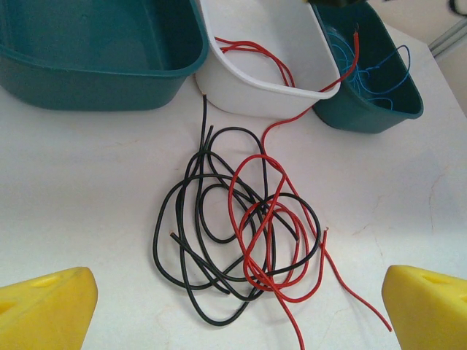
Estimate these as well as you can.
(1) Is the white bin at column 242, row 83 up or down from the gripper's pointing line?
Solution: up
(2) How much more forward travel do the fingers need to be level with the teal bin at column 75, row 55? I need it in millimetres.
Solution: about 201 millimetres
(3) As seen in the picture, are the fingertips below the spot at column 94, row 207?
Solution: yes
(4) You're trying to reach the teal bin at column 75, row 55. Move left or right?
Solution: left
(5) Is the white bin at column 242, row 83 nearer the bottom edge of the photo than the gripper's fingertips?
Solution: no
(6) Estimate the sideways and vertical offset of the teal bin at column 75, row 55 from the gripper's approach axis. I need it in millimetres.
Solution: left 143 millimetres and up 59 millimetres
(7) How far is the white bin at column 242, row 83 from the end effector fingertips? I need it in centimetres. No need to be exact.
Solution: about 20 centimetres
